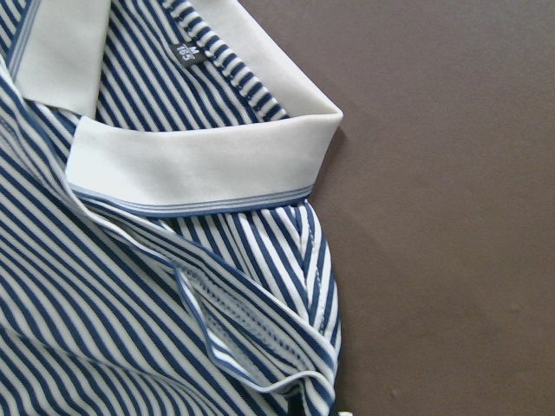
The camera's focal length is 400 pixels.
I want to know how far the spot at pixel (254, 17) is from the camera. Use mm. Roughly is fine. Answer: Roughly 211 millimeters
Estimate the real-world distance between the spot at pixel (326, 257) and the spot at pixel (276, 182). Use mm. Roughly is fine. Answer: Roughly 43 millimeters
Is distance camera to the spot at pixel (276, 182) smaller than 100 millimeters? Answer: No
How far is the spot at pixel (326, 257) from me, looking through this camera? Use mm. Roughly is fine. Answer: Roughly 191 millimeters
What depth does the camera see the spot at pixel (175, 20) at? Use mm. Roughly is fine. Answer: Roughly 208 millimeters
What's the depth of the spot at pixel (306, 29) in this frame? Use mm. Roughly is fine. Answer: Roughly 207 millimeters
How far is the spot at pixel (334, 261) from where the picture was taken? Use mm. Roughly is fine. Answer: Roughly 193 millimeters
